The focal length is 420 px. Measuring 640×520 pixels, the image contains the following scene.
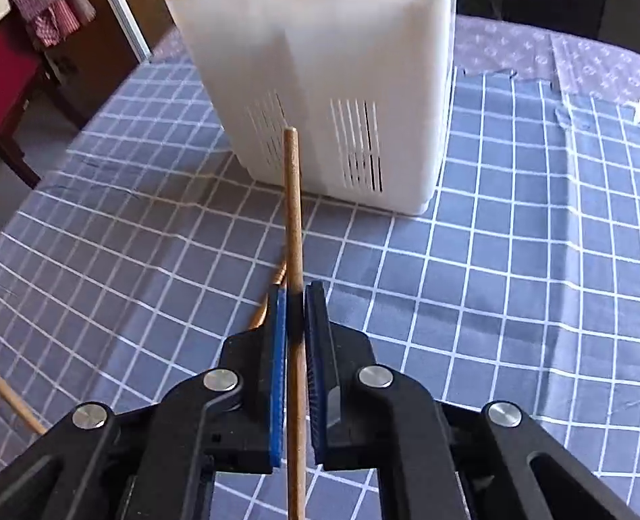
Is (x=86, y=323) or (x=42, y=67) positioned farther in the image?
(x=42, y=67)

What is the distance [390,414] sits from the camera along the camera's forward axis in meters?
0.074

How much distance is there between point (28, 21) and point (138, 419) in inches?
54.71

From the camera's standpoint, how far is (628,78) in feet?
0.969

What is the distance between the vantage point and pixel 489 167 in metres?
0.274

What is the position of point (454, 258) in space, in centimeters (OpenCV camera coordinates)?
(8.2, 0.1, 24.6)

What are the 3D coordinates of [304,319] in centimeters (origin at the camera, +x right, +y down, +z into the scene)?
(-0.4, 1.6, 11.0)

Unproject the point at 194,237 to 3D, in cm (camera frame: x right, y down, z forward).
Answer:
(-8.8, -1.5, 28.3)

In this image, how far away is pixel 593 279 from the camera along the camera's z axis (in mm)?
222

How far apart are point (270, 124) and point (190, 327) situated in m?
0.134

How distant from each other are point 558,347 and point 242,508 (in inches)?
7.65

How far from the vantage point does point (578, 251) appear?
233 millimetres

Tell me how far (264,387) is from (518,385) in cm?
17.7

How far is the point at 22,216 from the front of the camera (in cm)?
32.7

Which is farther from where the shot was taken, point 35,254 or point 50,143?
point 50,143

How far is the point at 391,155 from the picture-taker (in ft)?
0.709

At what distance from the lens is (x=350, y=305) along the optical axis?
24.4cm

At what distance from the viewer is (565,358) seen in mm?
205

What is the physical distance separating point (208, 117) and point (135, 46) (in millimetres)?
1024

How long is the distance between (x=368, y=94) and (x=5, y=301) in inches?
12.97

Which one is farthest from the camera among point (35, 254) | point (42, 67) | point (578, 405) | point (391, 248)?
point (42, 67)

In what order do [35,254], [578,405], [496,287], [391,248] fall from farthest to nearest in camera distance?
1. [35,254]
2. [391,248]
3. [496,287]
4. [578,405]

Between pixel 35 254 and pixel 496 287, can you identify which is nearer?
pixel 496 287
